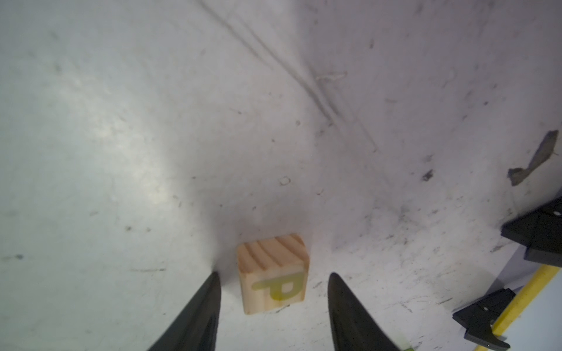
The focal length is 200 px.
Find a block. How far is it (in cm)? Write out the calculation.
Position in the image: (274, 261)
Endpoints: (240, 280), (308, 266)
Size in the image = √((308 - 240)² + (280 - 266)²) = 69 px
True size ≈ 2.8 cm
Distance = focal length × true size / size in the image = 200 × 2.8 / 69 = 8.1 cm
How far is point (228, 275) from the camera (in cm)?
9.6
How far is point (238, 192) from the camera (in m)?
0.074
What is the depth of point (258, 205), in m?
0.079
